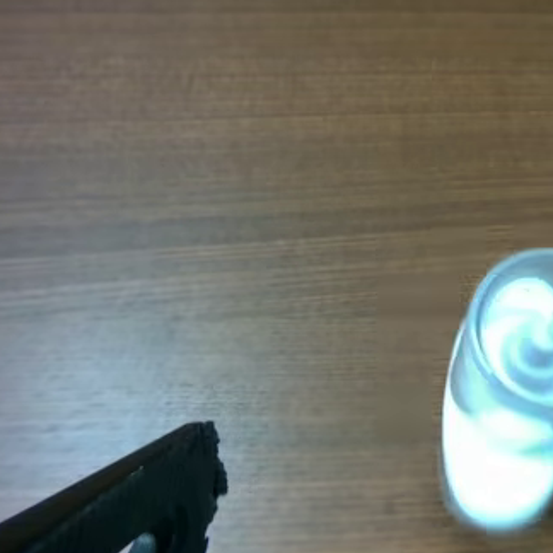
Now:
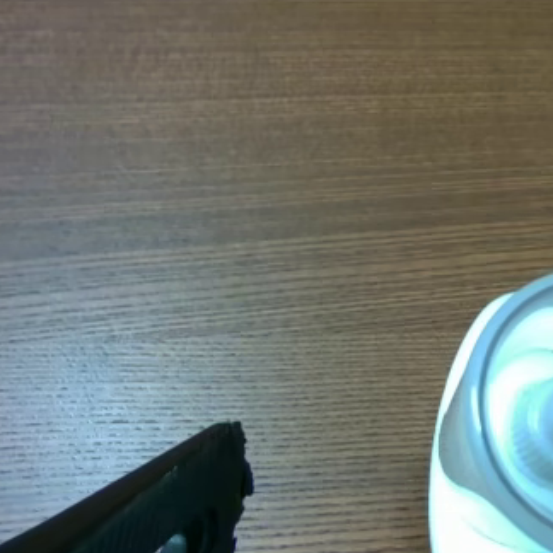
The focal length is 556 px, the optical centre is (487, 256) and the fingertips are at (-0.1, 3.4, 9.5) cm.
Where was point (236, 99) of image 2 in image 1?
[278, 118]
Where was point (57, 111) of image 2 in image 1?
[129, 127]
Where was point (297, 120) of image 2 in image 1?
[330, 135]
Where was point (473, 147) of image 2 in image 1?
[480, 160]
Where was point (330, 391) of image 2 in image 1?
[358, 364]
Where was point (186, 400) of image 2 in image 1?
[241, 369]
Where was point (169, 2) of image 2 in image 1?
[218, 33]
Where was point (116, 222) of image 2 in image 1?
[181, 222]
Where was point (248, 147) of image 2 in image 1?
[288, 159]
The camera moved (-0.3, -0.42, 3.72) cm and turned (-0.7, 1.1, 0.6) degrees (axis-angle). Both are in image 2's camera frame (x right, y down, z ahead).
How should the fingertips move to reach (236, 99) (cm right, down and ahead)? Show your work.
In image 1: (278, 118)
Lens distortion: small
Without the rotation = (278, 118) rotated by (0.7, -1.1, -0.6) degrees = (264, 112)
Parallax in x = 264 - 236 = 28 px
Pixels from centre = 264 - 487 = -223 px
Depth = (focal length * move right - pixels from centre * move ahead) / parallax = (556 * (-0.3) - (-223) * 3.72) / 28 = (-166.8 - (-829.56)) / 28 = 662.76 / 28 = 23.7 cm
Right of the camera = (x - centre x) * depth / focal length = (236 - 487) * 23.7 / 556 = -10.7 cm
Down from the camera = (y - centre y) * depth / focal length = (99 - 256) * 23.7 / 556 = -6.7 cm
From the fingertips = (right, down, depth) - fingertips = (-10.7, -6.7, 23.7) - (-0.1, 3.4, 9.5) = (-10.6, -10.1, 14.2) cm
Between the fingers? no
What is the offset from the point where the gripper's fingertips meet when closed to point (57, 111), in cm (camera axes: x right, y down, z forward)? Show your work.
In image 1: (129, 127)
Lens distortion: small
Without the rotation = (129, 127) rotated by (0.7, -1.1, -0.6) degrees = (111, 122)
Parallax in x = 111 - 57 = 54 px
Pixels from centre = 111 - 487 = -376 px
Depth = (focal length * move right - pixels from centre * move ahead) / parallax = (556 * (-0.3) - (-376) * 3.72) / 54 = (-166.8 - (-1398.72)) / 54 = 1231.92 / 54 = 22.8 cm
Right of the camera ≈ -17.9 cm
Down from the camera ≈ -6.0 cm
From the fingertips = (right, down, depth) - fingertips = (-17.9, -6.0, 22.8) - (-0.1, 3.4, 9.5) = (-17.8, -9.4, 13.3) cm
Between the fingers? no
